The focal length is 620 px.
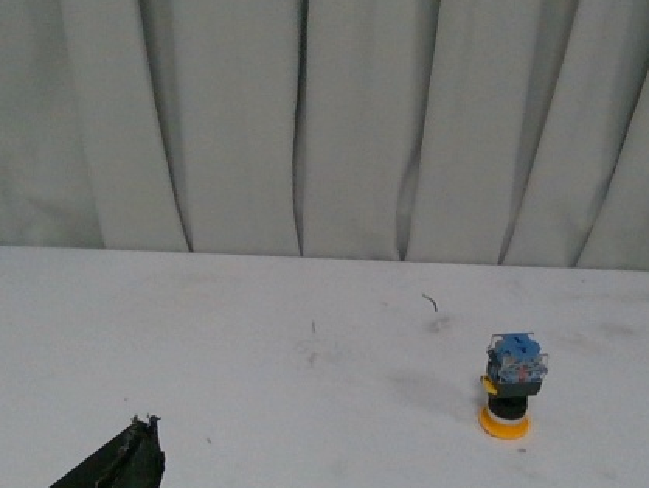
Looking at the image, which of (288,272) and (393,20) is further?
(288,272)

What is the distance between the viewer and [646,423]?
469 millimetres

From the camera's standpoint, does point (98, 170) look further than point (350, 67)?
Yes

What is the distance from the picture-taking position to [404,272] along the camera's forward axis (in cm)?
68.2

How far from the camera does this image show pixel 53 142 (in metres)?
0.655

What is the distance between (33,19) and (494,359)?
0.503 meters

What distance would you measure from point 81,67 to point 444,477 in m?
0.478

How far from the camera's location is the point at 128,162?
25.31 inches

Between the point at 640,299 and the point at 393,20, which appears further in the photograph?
the point at 640,299

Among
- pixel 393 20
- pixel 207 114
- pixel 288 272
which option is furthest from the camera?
pixel 288 272

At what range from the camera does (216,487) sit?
408mm

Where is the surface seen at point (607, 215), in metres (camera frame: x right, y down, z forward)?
(0.301, -0.031, 0.648)

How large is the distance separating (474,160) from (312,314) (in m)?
0.222

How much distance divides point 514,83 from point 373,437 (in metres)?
0.347

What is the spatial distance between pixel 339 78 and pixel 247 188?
0.151 meters

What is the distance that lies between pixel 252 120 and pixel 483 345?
1.007 ft

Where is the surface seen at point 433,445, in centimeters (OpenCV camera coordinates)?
(8.1, 14.9, 44.5)

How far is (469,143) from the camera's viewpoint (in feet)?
2.003

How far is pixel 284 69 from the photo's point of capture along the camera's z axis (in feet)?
1.917

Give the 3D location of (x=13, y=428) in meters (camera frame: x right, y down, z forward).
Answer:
(-0.232, 0.137, 0.458)

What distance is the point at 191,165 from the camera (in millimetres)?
645

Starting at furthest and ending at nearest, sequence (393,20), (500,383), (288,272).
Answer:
(288,272)
(393,20)
(500,383)

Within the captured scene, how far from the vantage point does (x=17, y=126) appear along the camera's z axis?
0.642 m
